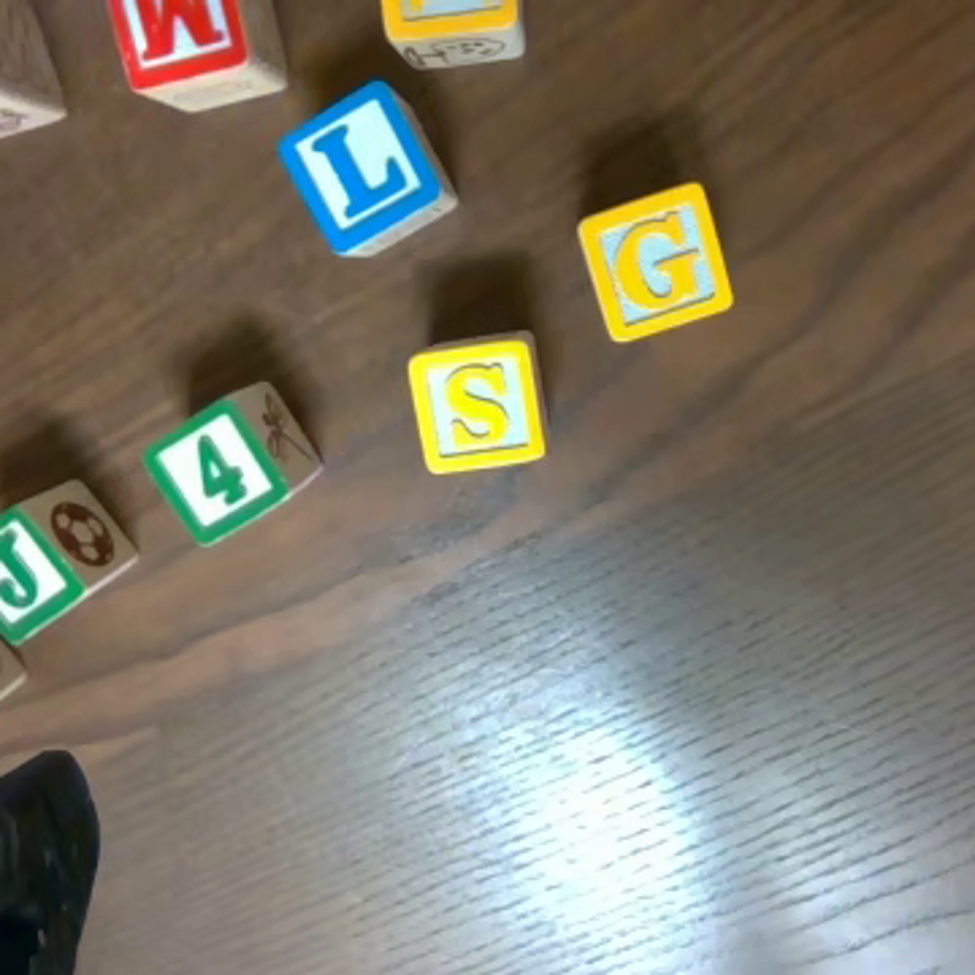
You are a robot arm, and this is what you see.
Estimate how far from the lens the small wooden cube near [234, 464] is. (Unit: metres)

0.224 metres

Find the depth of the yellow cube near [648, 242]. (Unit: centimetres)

20.3 centimetres

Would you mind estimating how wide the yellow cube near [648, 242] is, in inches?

1.2 inches

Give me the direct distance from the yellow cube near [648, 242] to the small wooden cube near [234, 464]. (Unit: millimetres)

116 millimetres

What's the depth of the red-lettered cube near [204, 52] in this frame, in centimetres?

20.0 centimetres

